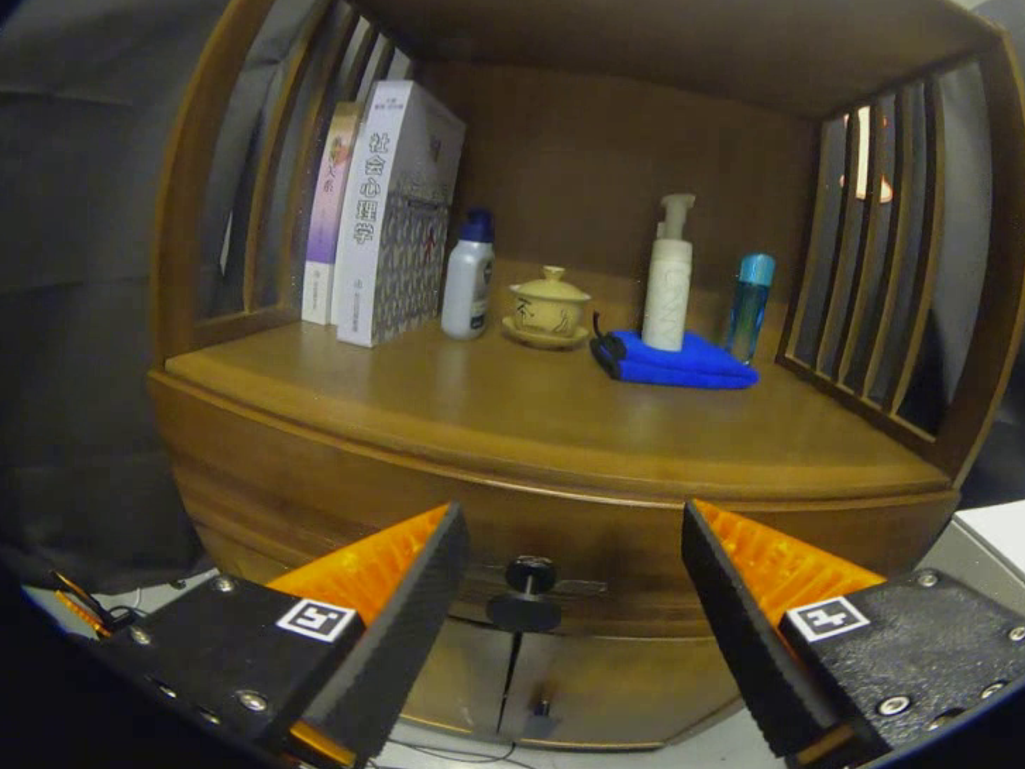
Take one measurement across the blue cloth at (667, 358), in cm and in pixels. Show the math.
Physical size: about 14.1 cm
Edges: (595, 353), (744, 364)
Size in the image = sqrt((744 - 595)^2 + (364 - 353)^2) = 149 px
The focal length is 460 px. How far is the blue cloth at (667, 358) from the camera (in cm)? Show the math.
Depth = focal length * physical size / size in the image = 460 * 14.1 / 149 = 43.5 cm
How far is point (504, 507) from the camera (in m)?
0.216
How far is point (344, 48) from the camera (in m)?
0.327
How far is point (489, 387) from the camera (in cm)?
32.8
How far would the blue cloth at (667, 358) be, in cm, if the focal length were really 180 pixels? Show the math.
Depth = focal length * physical size / size in the image = 180 * 14.1 / 149 = 17.0 cm
